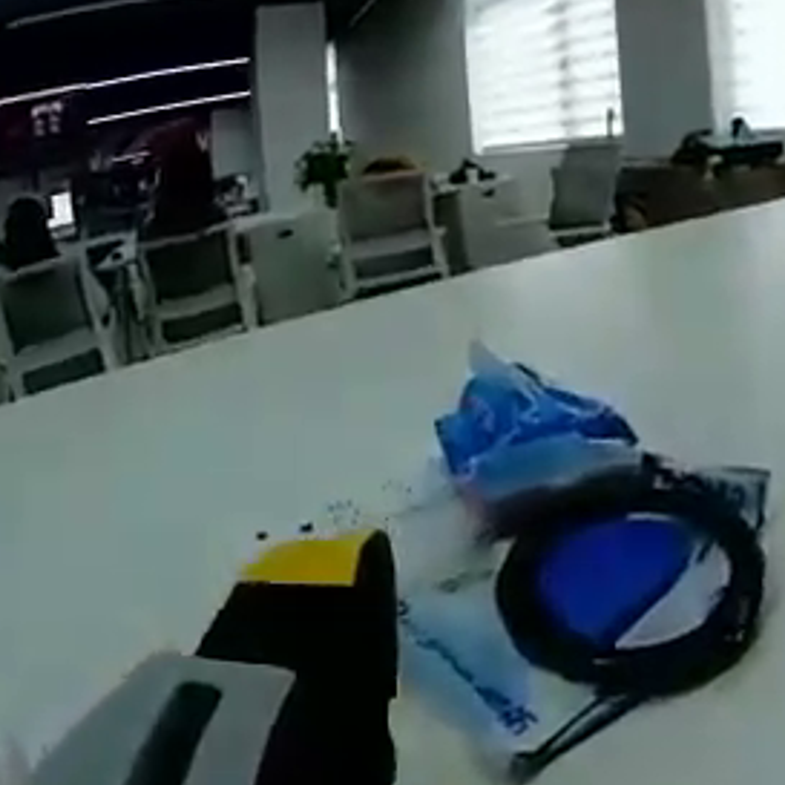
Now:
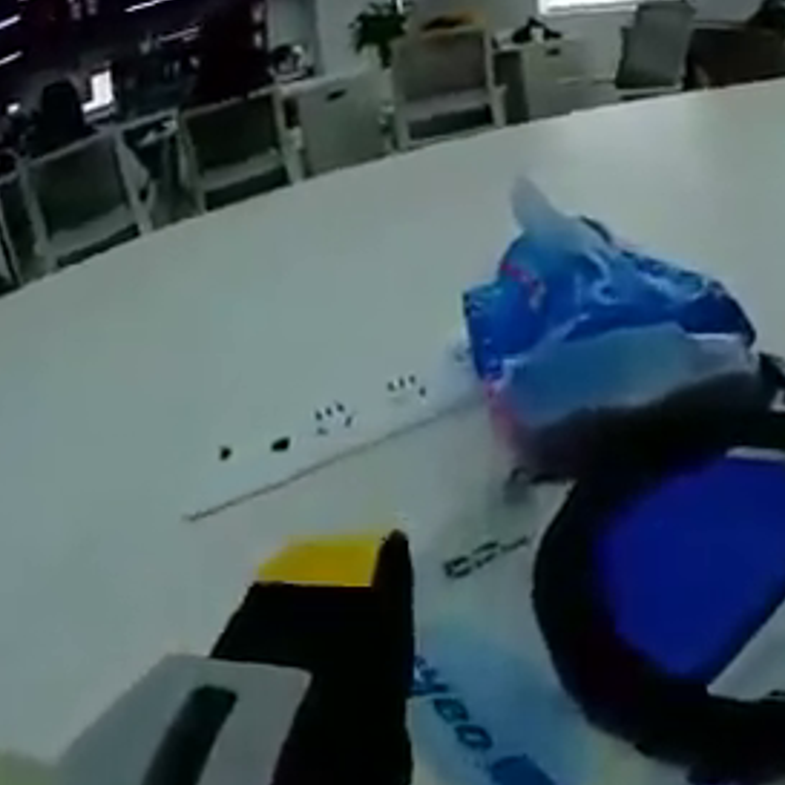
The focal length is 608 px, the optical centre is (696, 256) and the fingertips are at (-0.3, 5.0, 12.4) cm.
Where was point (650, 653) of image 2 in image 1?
[574, 626]
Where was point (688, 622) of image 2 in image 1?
[600, 608]
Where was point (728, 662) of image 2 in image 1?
[625, 630]
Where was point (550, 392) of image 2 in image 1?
[503, 478]
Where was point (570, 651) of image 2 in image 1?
[521, 625]
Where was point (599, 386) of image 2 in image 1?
[535, 473]
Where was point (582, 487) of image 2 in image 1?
[526, 535]
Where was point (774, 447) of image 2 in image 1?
[657, 511]
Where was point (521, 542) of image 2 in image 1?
[488, 572]
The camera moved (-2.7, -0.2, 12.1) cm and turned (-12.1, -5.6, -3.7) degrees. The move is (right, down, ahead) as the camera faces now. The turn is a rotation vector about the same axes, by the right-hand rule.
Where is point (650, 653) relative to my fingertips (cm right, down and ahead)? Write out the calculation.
Match in image 1: (574, 626)
Lens distortion: too large to triangulate
Depth ≈ 14.3 cm
Right of the camera ≈ -1.3 cm
Down from the camera ≈ 11.1 cm
Offset = (right, down, depth) − fingertips = (-1.3, 11.1, 14.3) − (-0.3, 5.0, 12.4) = (-1.0, 6.1, 1.9) cm
Between the fingers? no
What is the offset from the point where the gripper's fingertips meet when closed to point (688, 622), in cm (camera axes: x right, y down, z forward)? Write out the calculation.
Match in image 1: (600, 608)
Lens distortion: too large to triangulate
Depth ≈ 15.4 cm
Right of the camera ≈ -0.2 cm
Down from the camera ≈ 10.7 cm
Offset = (right, down, depth) − fingertips = (-0.2, 10.7, 15.4) − (-0.3, 5.0, 12.4) = (0.1, 5.7, 3.0) cm
Between the fingers? no
